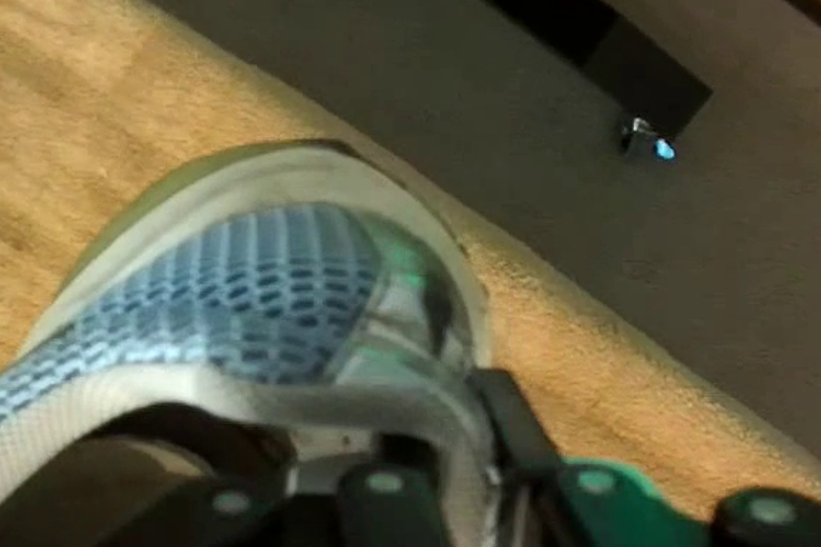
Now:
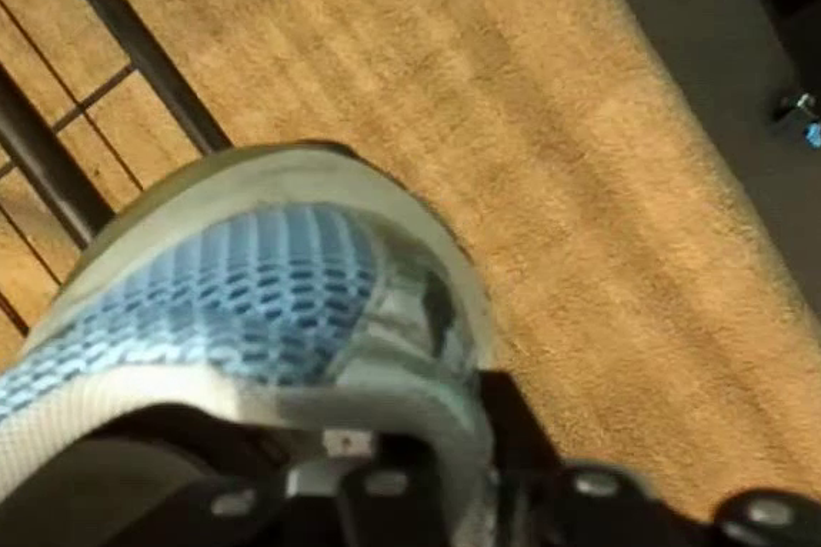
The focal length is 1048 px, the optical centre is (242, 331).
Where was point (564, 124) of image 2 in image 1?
hidden
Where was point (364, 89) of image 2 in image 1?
hidden
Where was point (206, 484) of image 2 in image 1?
on the gripper
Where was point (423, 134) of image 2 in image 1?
hidden
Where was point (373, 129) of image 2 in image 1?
hidden
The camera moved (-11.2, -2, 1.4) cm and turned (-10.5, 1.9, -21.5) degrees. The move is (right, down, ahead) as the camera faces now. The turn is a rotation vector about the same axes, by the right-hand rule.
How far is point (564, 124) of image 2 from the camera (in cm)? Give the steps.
Same point in image 1: hidden, so can't triangulate
Depth by eye ≈ 56.0 cm
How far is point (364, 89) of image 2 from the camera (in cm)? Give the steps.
Same point in image 1: hidden, so can't triangulate
Depth by eye ≈ 57.2 cm
